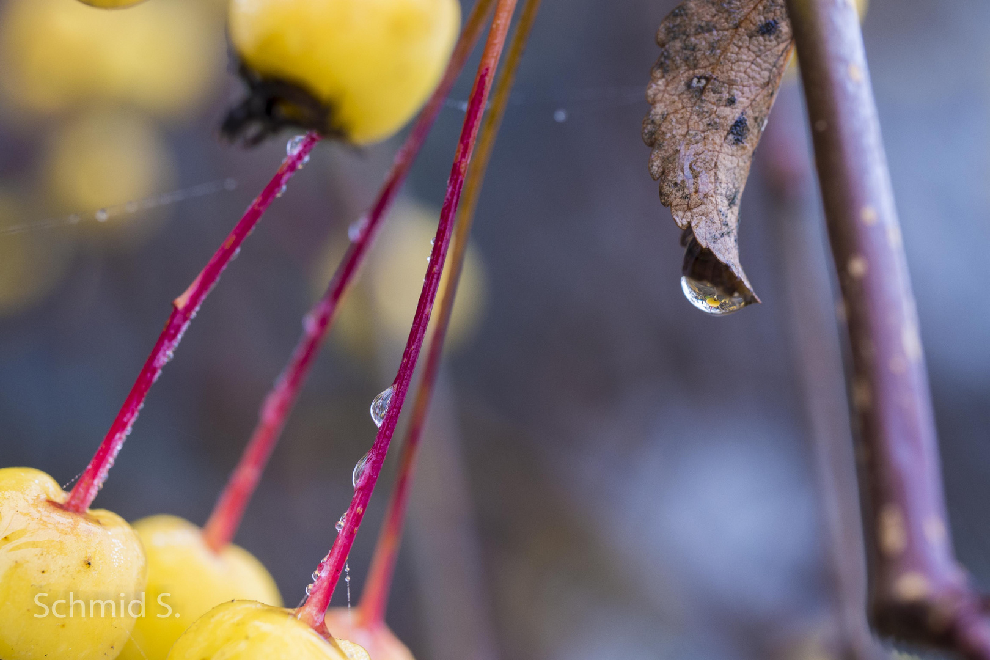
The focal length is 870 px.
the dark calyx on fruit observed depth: 2.0 in
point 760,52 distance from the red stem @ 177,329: 1.2 in
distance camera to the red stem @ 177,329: 1.7 in
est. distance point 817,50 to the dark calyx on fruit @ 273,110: 1.3 in
